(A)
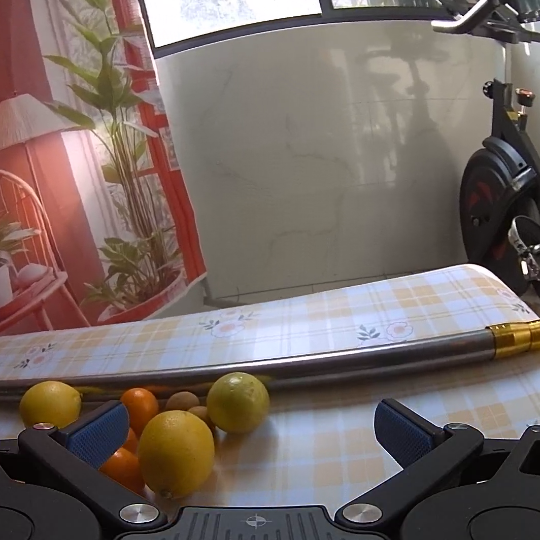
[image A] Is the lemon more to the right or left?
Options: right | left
left
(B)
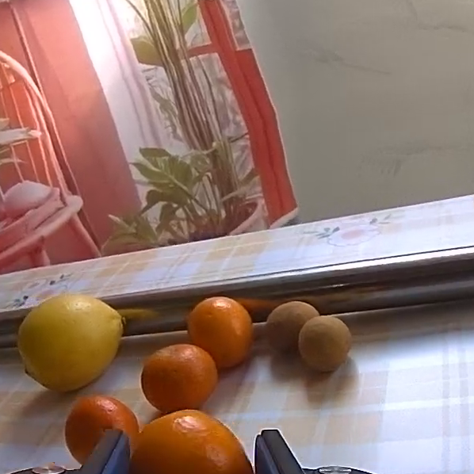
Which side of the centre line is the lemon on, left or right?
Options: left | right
left
